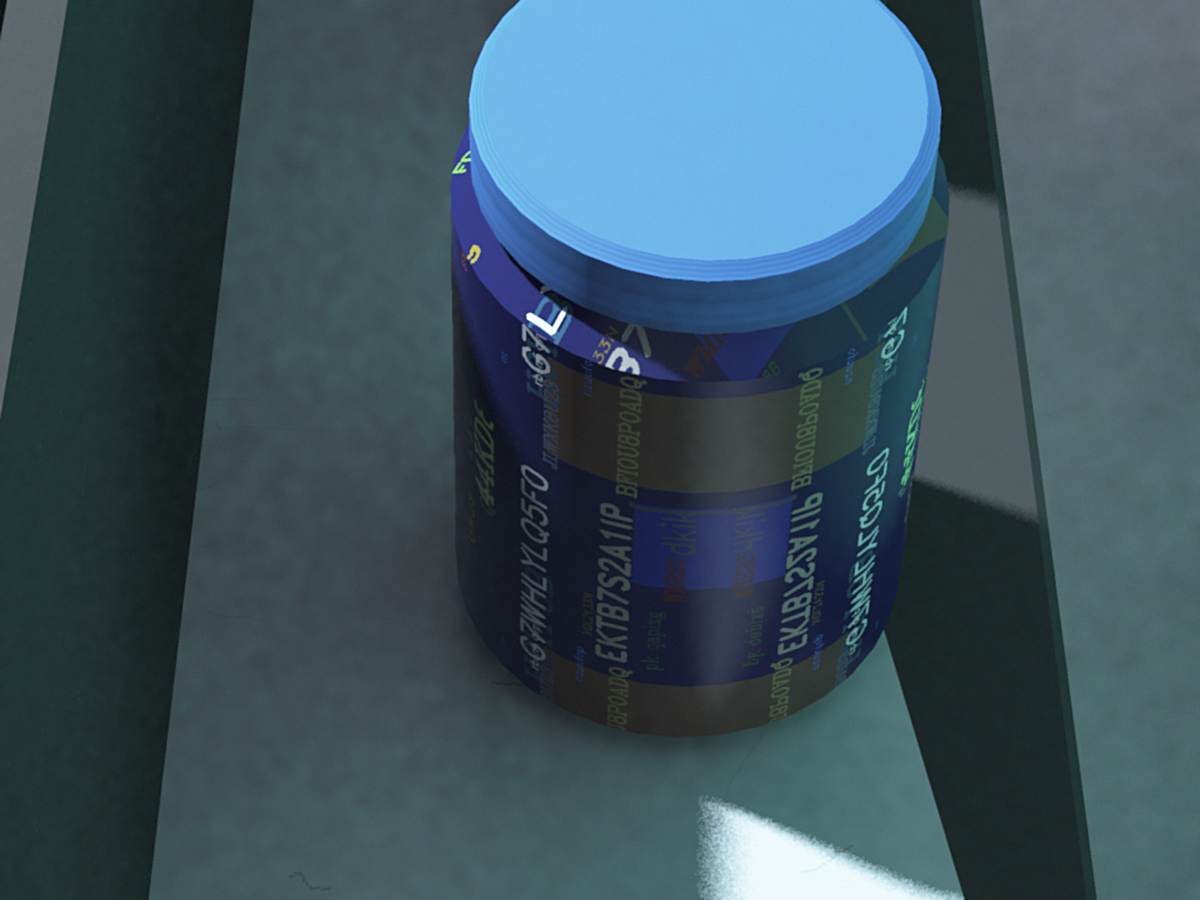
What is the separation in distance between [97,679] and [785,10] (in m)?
0.138

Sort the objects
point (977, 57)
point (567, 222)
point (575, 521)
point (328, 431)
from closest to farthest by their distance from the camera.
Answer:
point (567, 222) → point (575, 521) → point (328, 431) → point (977, 57)

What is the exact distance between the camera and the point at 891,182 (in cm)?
51.9

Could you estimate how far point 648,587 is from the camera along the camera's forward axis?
0.560 meters

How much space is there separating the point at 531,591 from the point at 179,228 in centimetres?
8.0

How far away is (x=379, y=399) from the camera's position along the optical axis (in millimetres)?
639

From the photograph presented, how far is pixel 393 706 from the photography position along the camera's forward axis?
0.599 metres

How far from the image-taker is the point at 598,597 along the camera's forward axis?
1.854 feet

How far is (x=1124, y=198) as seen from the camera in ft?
5.704

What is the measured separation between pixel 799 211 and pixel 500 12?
0.640 ft

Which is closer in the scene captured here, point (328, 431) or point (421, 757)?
point (421, 757)

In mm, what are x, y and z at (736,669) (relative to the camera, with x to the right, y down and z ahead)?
(21, 34, 577)

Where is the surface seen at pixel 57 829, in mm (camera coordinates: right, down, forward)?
(-69, 48, 473)

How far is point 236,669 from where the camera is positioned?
60.3 centimetres

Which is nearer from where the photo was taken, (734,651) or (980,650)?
(734,651)

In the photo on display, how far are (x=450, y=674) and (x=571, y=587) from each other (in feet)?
0.146

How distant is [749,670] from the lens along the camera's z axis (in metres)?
0.578
